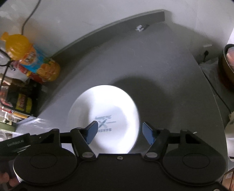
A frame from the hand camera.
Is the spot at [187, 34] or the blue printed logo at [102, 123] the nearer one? the blue printed logo at [102, 123]
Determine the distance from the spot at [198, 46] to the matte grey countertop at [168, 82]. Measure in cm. I get 46.0 centimetres.
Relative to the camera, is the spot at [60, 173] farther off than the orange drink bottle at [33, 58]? no
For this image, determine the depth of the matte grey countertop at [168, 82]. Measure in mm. Its depth is about 222 millimetres.
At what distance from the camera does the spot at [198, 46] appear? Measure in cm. Maybe 43.2 centimetres.
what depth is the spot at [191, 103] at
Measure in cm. It's 19.0 centimetres away.
